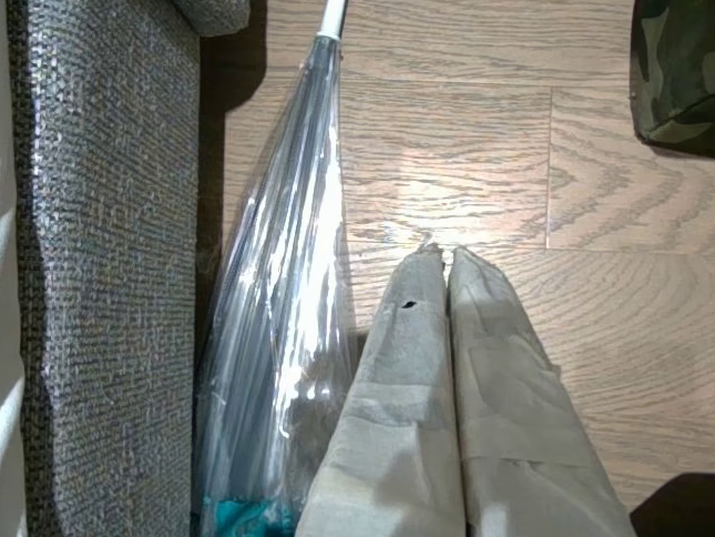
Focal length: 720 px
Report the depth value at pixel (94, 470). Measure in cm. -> 32.0 cm.
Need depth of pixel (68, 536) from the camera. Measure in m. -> 0.299 m.
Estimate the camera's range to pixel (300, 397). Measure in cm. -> 51.4 cm.
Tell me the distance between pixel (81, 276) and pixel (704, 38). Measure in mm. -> 400 mm.
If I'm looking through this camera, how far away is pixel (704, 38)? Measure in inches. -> 18.1 in.
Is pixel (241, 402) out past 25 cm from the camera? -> Yes.
